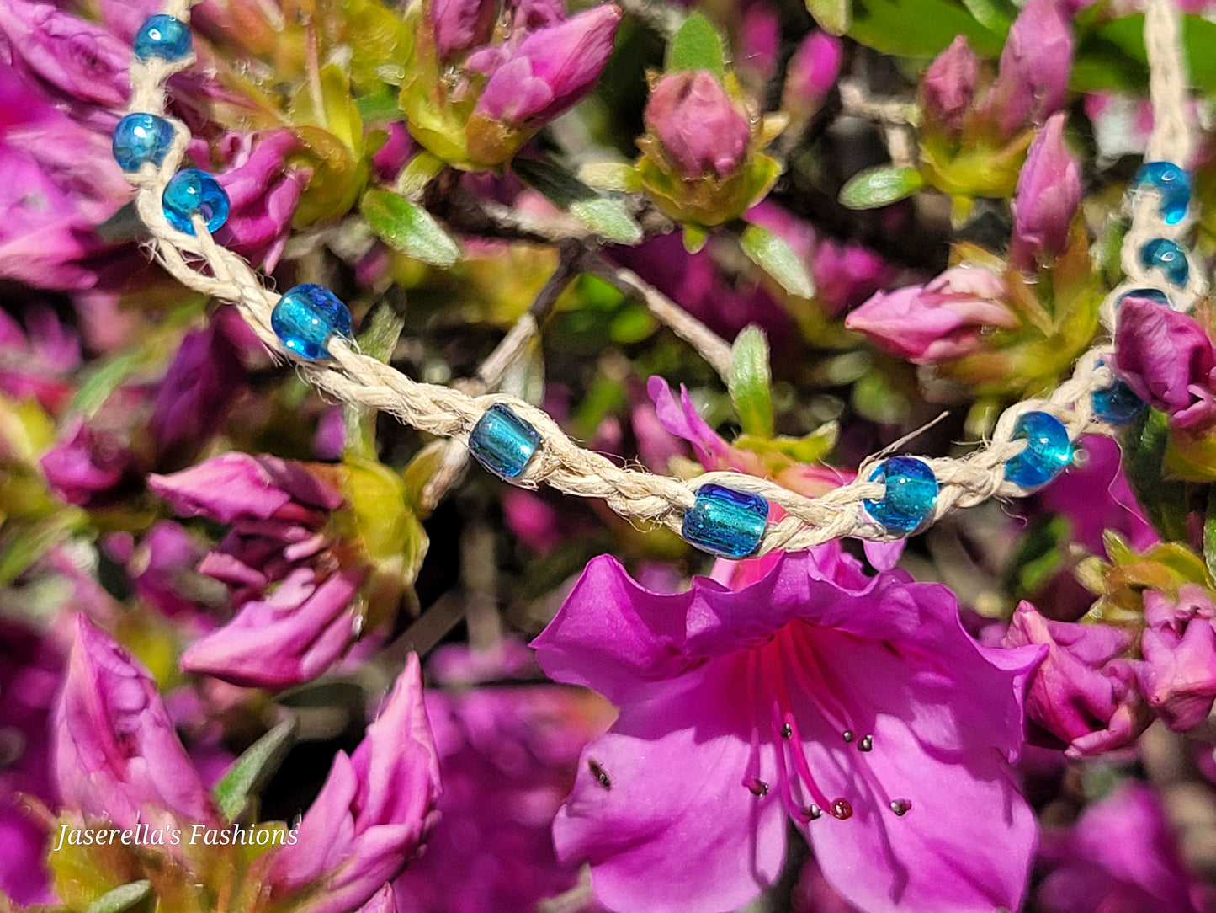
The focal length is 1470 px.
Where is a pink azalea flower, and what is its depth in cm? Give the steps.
Position in the image: (122, 741)
Edges: (78, 617), (163, 827)
Span in pixels = √((163 - 78)² + (827 - 617)²) = 227 px
True span ≈ 1.7 cm
Depth = focal length · true span / span in pixels = 1470 · 1.7 / 227 = 11.0 cm
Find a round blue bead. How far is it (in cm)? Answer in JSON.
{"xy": [309, 319], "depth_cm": 11.3}
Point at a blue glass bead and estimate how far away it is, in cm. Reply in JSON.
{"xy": [724, 521], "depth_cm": 10.9}
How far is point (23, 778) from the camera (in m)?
0.158
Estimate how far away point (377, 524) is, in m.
0.125
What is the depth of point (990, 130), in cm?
13.0
